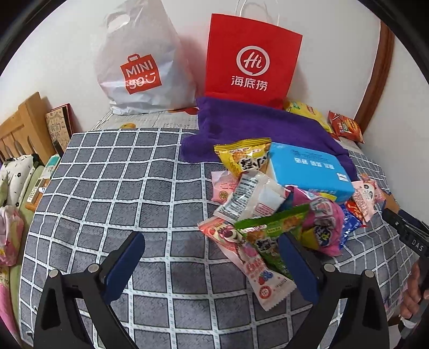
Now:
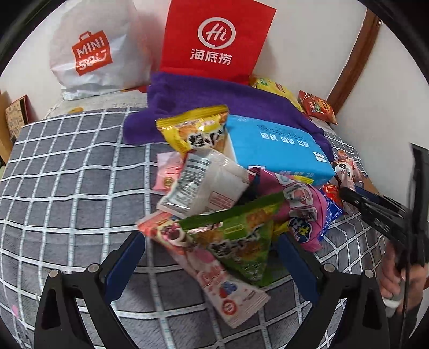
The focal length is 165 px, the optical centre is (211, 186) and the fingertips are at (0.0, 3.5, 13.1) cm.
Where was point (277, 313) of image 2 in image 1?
[300, 303]
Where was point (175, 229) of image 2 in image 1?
[228, 230]
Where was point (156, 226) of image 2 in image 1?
[214, 227]
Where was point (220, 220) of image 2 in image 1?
[264, 223]
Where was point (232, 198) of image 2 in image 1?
[272, 208]
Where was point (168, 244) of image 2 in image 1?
[223, 240]
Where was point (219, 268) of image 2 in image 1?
[260, 260]
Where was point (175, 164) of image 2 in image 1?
[228, 181]
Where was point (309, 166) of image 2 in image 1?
[333, 185]
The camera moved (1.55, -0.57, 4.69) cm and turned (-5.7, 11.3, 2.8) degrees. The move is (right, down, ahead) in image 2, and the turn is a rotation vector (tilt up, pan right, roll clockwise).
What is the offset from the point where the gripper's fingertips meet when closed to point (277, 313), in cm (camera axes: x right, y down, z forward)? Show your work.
Same point in image 1: (300, 303)
Lens distortion: significant, but it mostly cancels in the depth
Corrected for the turn = (300, 303) rotated by (5.7, -11.3, -2.8) degrees = (262, 269)
Shift in y = 269 - 313 = -44 px
Pixels from centre = 269 - 186 = 83 px
Depth = (focal length * move down - pixels from centre * move ahead) / shift = (165 * (-0.57) - 83 * 4.69) / (-44) = (-94.05 - 389.27) / (-44) = -483.32 / (-44) = 11.0 cm
Right of the camera ≈ 6.0 cm
Down from the camera ≈ 11.7 cm
Offset = (right, down, depth) - fingertips = (6.0, 11.7, 11.0) - (0.0, 3.5, 13.1) = (6.0, 8.2, -2.1) cm
Between the fingers? no
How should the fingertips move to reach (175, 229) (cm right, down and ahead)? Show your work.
Same point in image 1: (228, 230)
Lens distortion: too large to triangulate
Depth ≈ 12.4 cm
Right of the camera ≈ -2.8 cm
Down from the camera ≈ 3.4 cm
Offset = (right, down, depth) - fingertips = (-2.8, 3.4, 12.4) - (0.0, 3.5, 13.1) = (-2.8, -0.1, -0.7) cm
Between the fingers? maybe
